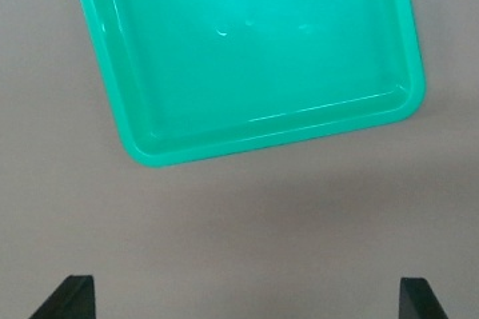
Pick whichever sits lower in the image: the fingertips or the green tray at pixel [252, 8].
the fingertips

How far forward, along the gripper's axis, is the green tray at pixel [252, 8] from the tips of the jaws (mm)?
408

